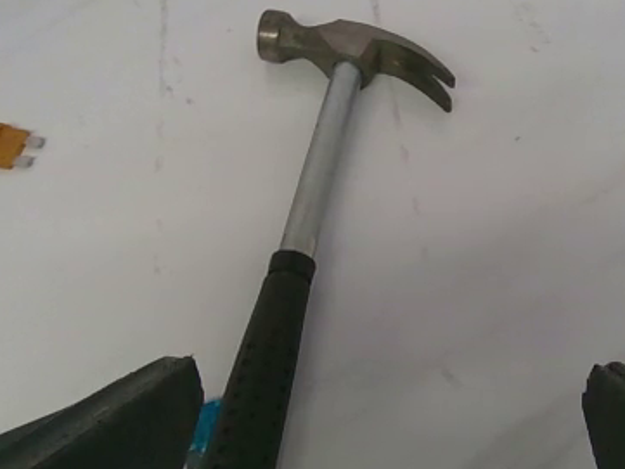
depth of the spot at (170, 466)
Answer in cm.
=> Around 13.3cm.
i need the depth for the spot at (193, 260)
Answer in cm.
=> Around 24.0cm.
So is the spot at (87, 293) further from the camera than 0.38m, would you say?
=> No.
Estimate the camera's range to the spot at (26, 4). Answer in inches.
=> Around 12.8in.
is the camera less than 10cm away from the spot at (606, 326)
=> No.
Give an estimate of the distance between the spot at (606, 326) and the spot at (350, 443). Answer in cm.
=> Around 9.2cm.
